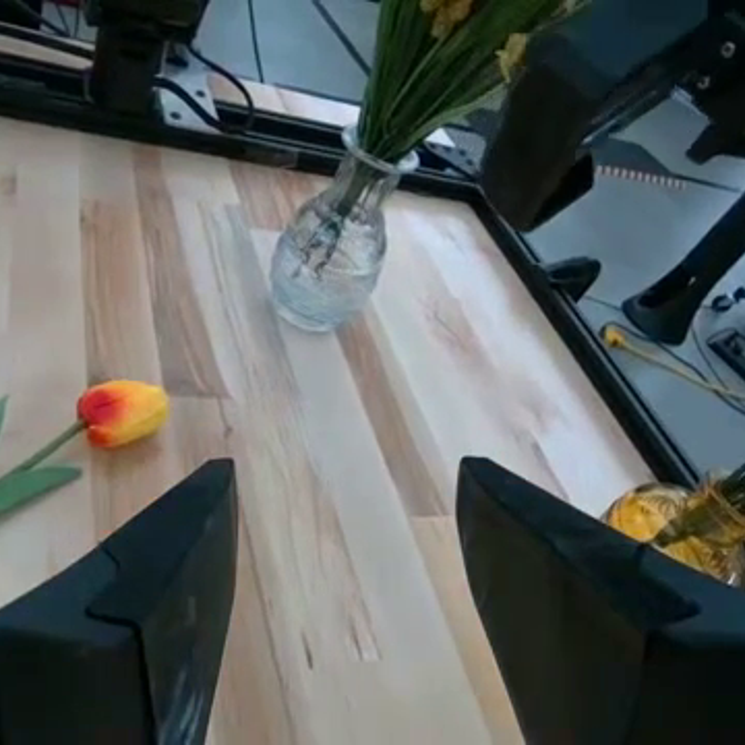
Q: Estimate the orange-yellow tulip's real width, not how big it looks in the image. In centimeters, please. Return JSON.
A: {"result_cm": 3.2}
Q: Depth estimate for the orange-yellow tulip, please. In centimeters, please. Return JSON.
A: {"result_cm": 34.6}
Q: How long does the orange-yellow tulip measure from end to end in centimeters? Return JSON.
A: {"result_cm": 4.5}
